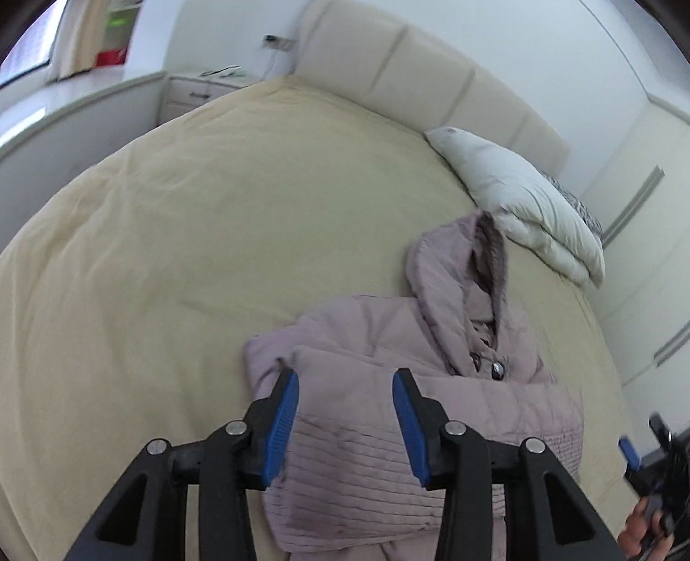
- Point to a white folded duvet, then give the depth in centimeters.
- (527, 201), 74.4cm
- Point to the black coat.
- No black coat in view, so I can't say.
- Find a yellow bedspread. Give the pixel, then the depth in centimeters.
- (185, 238), 27.3cm
- Say the depth of the mauve quilted coat seen at (436, 352).
- about 28.9cm
